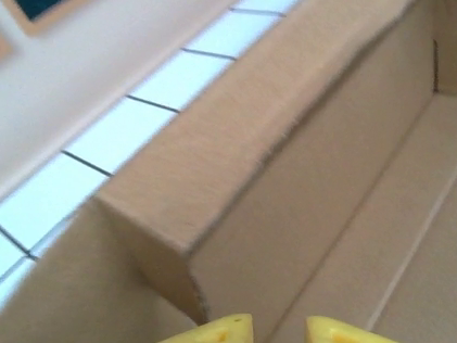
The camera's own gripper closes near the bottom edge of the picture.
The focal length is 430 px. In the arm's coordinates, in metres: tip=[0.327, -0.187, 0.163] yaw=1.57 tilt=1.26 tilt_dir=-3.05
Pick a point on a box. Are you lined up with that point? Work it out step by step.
Box: pixel (350, 178)
Going straight down, the gripper lands: below the picture
Gap right in the picture ≈ 0.017 m
Gap up in the picture ≈ 0.159 m
Picture right, in the arm's axes = (cos(yaw), sin(yaw)) = (cos(1.57), sin(1.57)) = (0.001, 1.000)
Picture up, in the arm's axes = (-sin(yaw), cos(yaw)) = (-1.000, 0.001)
Move = gap right * picture right + gap up * picture up = 0.017 * (0.001, 1.000) + 0.159 * (-1.000, 0.001) = (-0.159, 0.017) m
New position = tip + move = (0.327, -0.187) + (-0.159, 0.017) = (0.168, -0.170) m
Distance to move = sqrt((-0.159)^2 + 0.017^2) = 0.160 m
Lined up (within 0.02 m)? 0.160 >= 0.02, so no
